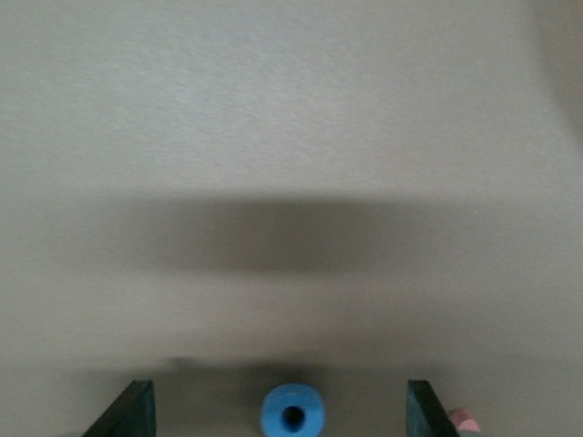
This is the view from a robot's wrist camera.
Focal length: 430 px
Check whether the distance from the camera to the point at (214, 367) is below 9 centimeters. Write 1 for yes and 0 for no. 0
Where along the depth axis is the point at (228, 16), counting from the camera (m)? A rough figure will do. Approximately 0.16 meters.
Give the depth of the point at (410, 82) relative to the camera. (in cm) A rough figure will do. Approximately 17 centimeters.
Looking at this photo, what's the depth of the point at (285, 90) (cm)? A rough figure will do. Approximately 16 centimeters.
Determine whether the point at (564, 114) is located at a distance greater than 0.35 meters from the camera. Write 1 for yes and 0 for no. 0
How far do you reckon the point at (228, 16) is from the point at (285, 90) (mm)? Approximately 34 millimeters.
